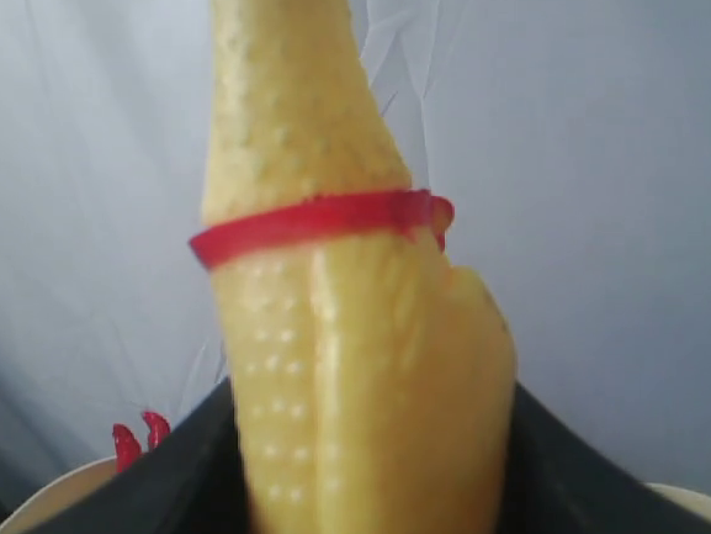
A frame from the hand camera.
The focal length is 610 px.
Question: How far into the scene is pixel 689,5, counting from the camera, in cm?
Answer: 36.0 centimetres, roughly.

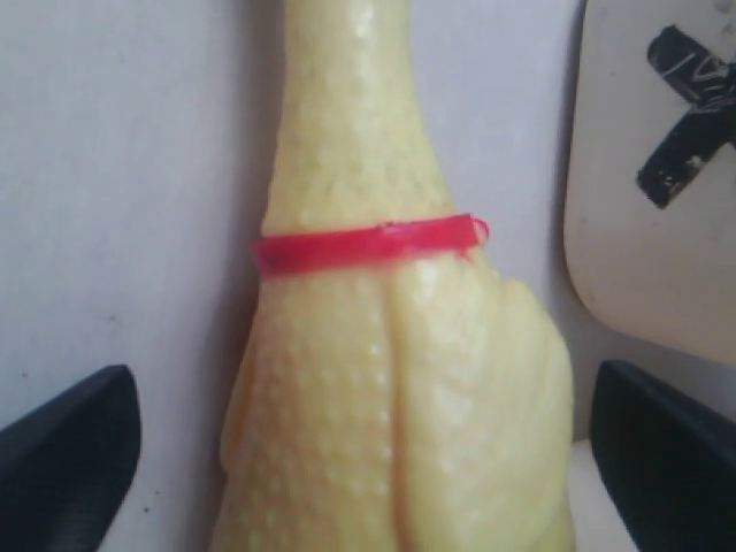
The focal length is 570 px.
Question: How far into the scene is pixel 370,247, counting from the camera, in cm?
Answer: 9.4 centimetres, roughly.

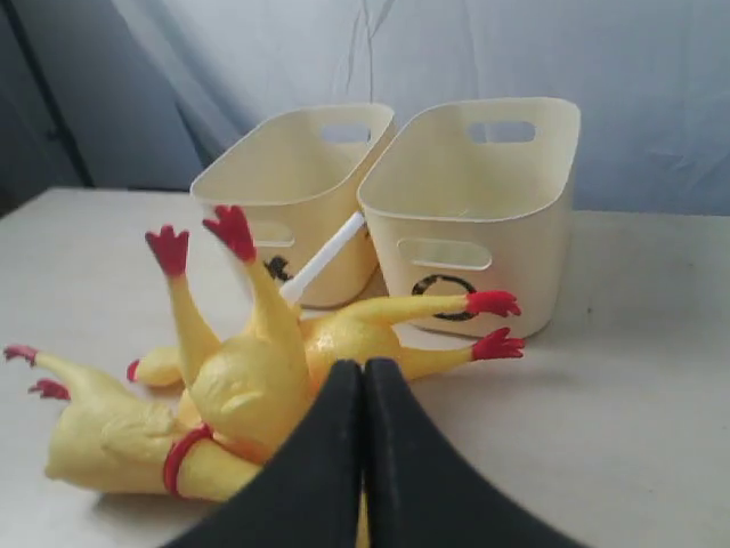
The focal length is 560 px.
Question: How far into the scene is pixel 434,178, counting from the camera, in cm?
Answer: 65.5 centimetres, roughly.

